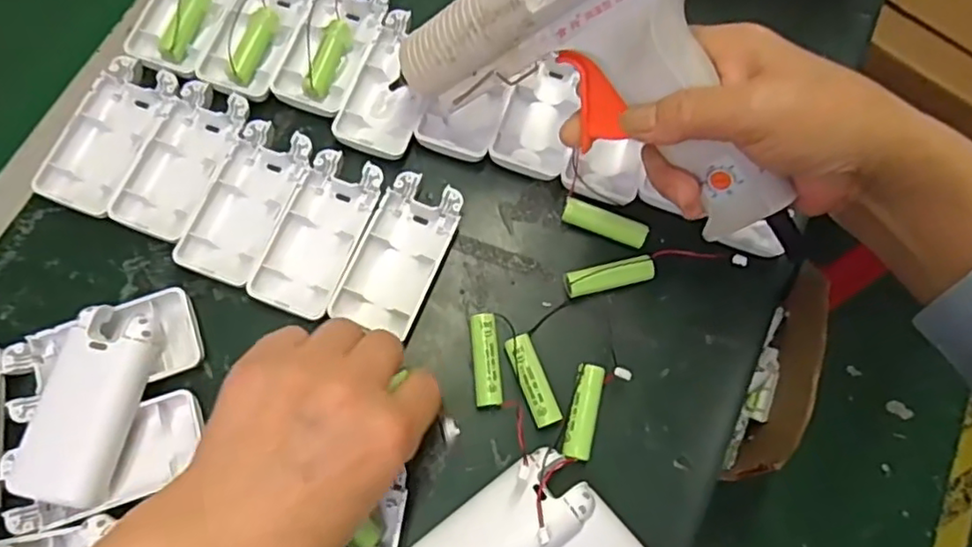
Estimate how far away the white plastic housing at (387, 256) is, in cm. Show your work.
Endpoints: (421, 175), (354, 321)
Physical size ≈ 9.1 cm
Apparent size = √((421 - 354)² + (321 - 175)²) = 161 px
Focal length ≈ 650 px
Distance from the camera = focal length · physical size / apparent size = 650 · 9.1 / 161 = 36.7 cm
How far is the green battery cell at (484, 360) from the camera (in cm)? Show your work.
Endpoints: (483, 312), (490, 406)
Physical size ≈ 5.1 cm
Apparent size = √((490 - 483)² + (406 - 312)²) = 94 px
Distance from the camera = focal length · physical size / apparent size = 650 · 5.1 / 94 = 35.3 cm
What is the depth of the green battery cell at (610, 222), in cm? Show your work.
Endpoints: (563, 208), (646, 239)
Physical size ≈ 5.1 cm
Apparent size = √((646 - 563)² + (239 - 208)²) = 89 px
Distance from the camera = focal length · physical size / apparent size = 650 · 5.1 / 89 = 37.2 cm
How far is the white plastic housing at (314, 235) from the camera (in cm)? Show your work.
Endpoints: (370, 161), (293, 314)
Physical size ≈ 9.6 cm
Apparent size = √((370 - 293)² + (314 - 161)²) = 171 px
Distance from the camera = focal length · physical size / apparent size = 650 · 9.6 / 171 = 36.5 cm
